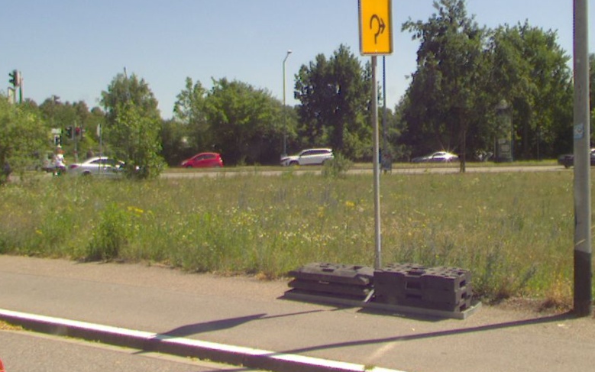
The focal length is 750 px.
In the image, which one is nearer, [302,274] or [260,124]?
[302,274]

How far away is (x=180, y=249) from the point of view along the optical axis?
31.9ft

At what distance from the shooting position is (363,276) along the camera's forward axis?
23.1ft

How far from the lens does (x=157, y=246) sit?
398 inches

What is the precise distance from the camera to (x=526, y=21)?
237 ft

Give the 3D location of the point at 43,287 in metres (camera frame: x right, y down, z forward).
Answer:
(-2.76, 1.06, 8.34)

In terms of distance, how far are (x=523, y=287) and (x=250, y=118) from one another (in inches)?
2467

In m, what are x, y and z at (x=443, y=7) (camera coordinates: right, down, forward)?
(9.00, -10.56, 45.45)

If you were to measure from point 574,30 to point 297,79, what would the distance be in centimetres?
6445

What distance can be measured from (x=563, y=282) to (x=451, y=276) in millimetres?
1106

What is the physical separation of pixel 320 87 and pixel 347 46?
178 inches

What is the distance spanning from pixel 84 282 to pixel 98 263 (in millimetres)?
1101

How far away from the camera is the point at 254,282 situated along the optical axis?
8.22m

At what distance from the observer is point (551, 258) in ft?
29.7

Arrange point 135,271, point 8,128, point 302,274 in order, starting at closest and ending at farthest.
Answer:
point 302,274 < point 135,271 < point 8,128

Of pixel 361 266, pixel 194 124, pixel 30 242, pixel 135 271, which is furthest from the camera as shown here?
pixel 194 124

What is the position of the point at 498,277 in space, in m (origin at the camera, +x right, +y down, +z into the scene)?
(1.89, 0.82, 7.01)

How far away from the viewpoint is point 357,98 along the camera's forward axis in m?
69.7

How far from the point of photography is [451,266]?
7.35 m

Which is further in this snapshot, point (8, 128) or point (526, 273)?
point (8, 128)

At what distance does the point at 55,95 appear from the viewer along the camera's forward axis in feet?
197

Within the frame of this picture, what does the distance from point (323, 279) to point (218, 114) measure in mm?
59680
